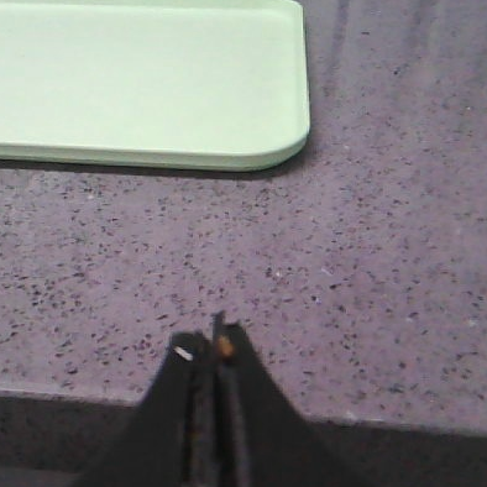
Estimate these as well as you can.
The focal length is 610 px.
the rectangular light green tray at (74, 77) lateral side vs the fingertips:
Left.
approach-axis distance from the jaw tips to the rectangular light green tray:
28 cm.
